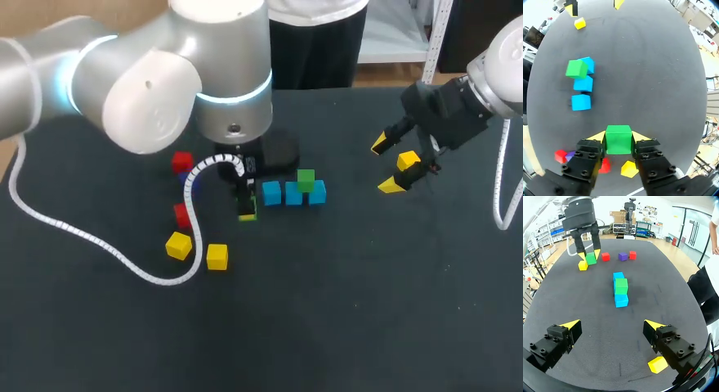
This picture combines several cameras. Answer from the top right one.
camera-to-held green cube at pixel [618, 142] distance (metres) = 0.093
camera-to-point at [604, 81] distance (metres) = 0.183
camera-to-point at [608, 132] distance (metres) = 0.093
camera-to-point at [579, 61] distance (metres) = 0.129
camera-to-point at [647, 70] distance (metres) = 0.179
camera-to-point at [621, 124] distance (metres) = 0.176
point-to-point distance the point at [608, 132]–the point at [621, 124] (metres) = 0.085
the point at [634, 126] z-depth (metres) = 0.174
